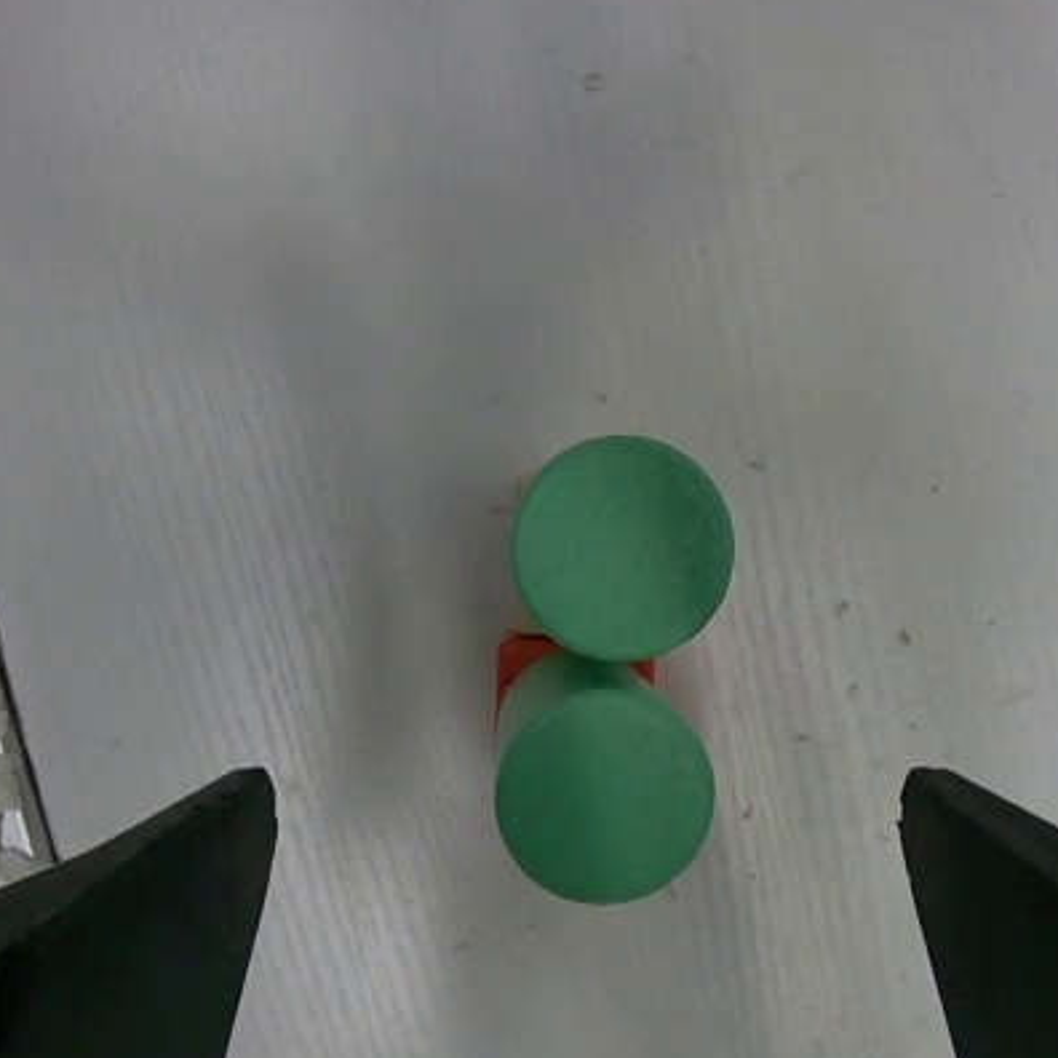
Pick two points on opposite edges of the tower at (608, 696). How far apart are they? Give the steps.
True size ≈ 6.0 cm
Opposite edges: (594, 901), (627, 437)
Size in the image = √((627 − 594)² + (901 − 437)²) = 465 px
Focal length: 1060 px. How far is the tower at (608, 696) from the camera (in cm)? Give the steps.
Distance from the camera = focal length × true size ÷ size in the image = 1060 × 6.0 ÷ 465 = 13.7 cm
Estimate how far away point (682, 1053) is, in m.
0.231
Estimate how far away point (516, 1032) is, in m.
0.227
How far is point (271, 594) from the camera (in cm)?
21.6
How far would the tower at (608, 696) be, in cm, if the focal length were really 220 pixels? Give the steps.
Distance from the camera = focal length × true size ÷ size in the image = 220 × 6.0 ÷ 465 = 2.8 cm
